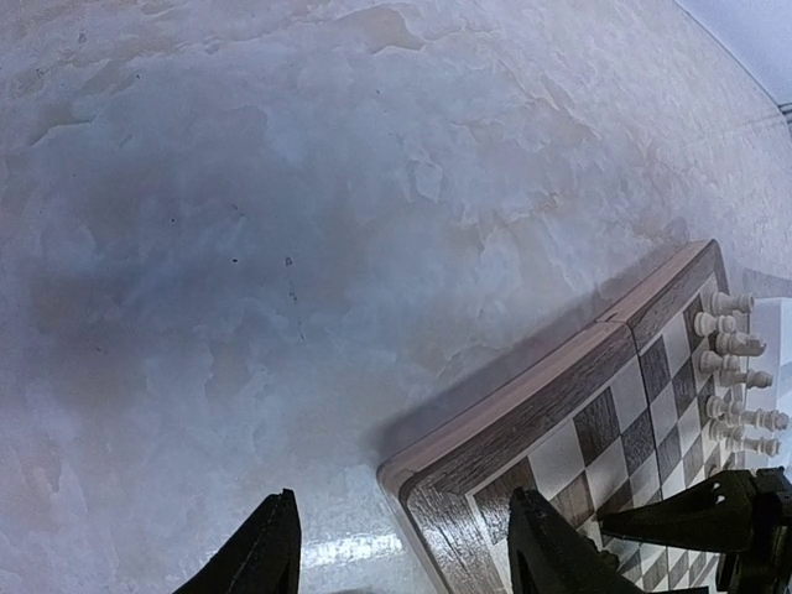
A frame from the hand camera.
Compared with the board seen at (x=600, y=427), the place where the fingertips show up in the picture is lower.
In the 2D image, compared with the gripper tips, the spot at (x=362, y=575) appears lower.
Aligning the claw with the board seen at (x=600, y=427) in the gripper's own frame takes 9.9cm right and 5.5cm down.
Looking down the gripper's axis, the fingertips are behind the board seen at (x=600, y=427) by 8.3cm.
